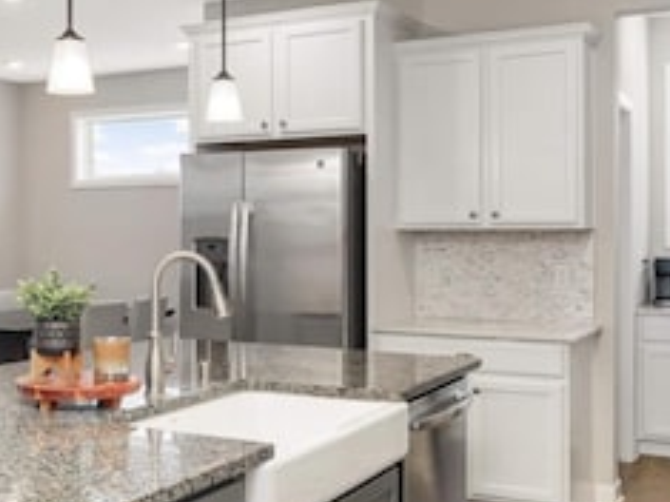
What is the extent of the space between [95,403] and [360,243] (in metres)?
2.58

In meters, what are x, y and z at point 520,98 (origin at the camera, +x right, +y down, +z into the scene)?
(0.84, -0.71, 4.87)

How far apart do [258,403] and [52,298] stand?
0.78m

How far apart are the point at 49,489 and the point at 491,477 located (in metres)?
3.20

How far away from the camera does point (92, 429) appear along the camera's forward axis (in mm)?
2305

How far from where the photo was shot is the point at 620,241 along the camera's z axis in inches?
211

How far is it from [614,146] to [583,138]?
0.28 meters

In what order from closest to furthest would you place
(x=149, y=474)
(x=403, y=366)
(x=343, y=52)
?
(x=149, y=474) → (x=403, y=366) → (x=343, y=52)

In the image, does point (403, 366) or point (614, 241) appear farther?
point (614, 241)

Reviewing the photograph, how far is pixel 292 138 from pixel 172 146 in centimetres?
313

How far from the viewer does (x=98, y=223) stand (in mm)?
8170

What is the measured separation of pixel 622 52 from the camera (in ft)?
18.6

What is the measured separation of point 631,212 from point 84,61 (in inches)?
152

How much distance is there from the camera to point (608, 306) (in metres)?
5.03

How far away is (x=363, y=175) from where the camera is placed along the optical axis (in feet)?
16.2

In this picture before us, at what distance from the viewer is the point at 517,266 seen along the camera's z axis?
5.23 m

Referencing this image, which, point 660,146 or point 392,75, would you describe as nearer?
point 392,75

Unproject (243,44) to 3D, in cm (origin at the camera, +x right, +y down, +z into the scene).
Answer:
(-47, -104, 512)

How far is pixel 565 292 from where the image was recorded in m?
5.13

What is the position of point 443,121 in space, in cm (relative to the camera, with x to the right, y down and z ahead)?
(51, -63, 502)

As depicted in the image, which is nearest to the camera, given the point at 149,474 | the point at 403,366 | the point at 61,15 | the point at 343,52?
the point at 149,474

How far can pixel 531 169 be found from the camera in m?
4.88

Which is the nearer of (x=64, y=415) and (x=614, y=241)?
(x=64, y=415)
